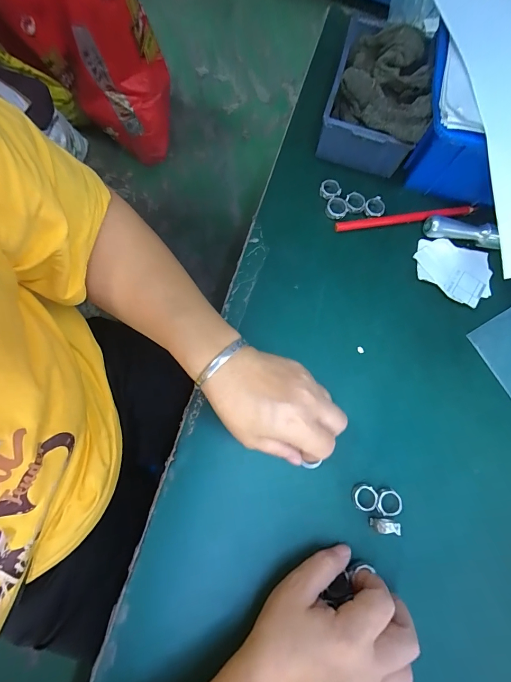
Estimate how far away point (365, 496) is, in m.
0.28
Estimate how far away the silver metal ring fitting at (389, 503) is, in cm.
28.2
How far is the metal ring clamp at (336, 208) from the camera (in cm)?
34.4
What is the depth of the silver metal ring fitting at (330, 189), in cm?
34.5
